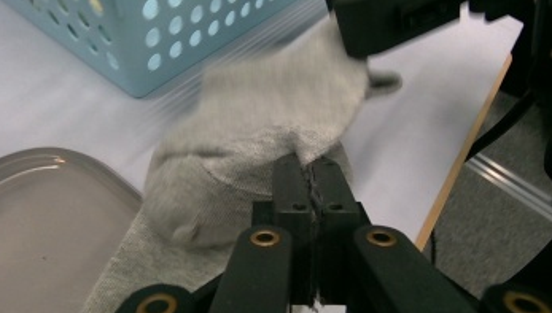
The estimated depth of the point at 279,253 from the camera is 7 cm.
The z-distance from the camera to the point at 43,248 is 13 cm.
The 3D distance between the point at 43,248 and the point at 66,0 comes to 11 cm.
